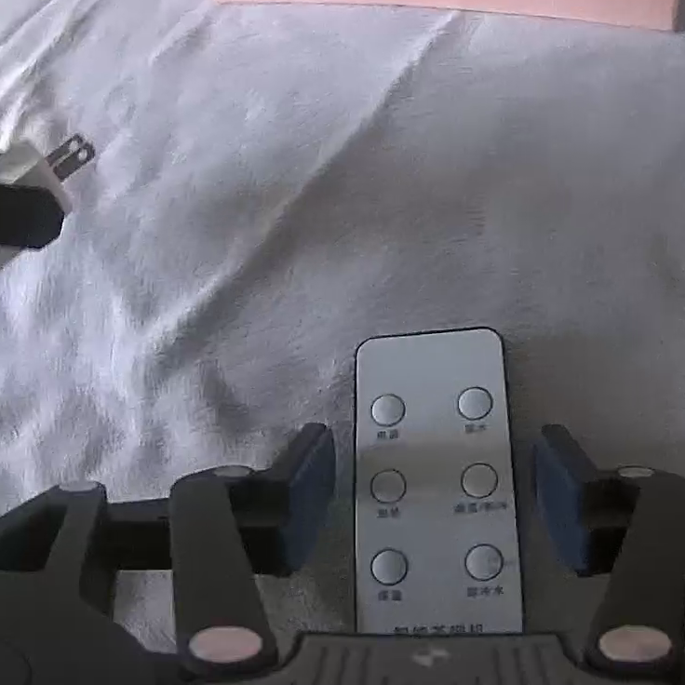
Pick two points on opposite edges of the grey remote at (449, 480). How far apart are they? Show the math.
Physical size ≈ 3.8 cm
Endpoints: (354, 482), (514, 480)
Size in pixels = √((514 - 354)² + (482 - 480)²) = 160 px
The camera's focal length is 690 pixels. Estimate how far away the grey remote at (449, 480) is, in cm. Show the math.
Distance from the camera = focal length × physical size / size in pixels = 690 × 3.8 / 160 = 16.4 cm
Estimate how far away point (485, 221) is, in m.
0.203
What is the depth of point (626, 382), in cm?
16.8
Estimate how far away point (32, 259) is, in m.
0.223
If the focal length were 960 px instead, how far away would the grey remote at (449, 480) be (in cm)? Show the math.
Distance from the camera = focal length × physical size / size in pixels = 960 × 3.8 / 160 = 22.8 cm
